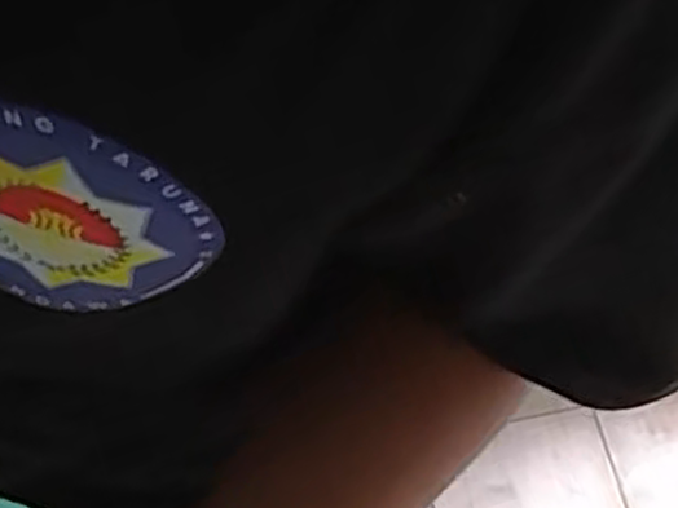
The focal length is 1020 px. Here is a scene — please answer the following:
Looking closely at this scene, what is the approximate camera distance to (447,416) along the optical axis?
356 millimetres

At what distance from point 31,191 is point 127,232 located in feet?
0.070

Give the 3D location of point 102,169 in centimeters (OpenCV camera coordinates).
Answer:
(-4.7, -1.6, 19.9)

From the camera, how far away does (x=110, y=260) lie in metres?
0.225

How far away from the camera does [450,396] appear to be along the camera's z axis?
0.358 metres

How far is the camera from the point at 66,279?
0.234m

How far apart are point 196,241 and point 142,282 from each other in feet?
0.079

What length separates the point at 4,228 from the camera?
0.727ft

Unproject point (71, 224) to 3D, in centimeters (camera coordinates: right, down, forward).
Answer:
(-5.7, -0.6, 21.3)

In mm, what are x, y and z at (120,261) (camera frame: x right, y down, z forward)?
(-49, 2, 226)

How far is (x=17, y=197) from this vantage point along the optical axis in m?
0.211

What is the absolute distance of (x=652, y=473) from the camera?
2214 mm

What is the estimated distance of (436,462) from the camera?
0.353 meters

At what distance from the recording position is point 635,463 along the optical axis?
2.226 metres
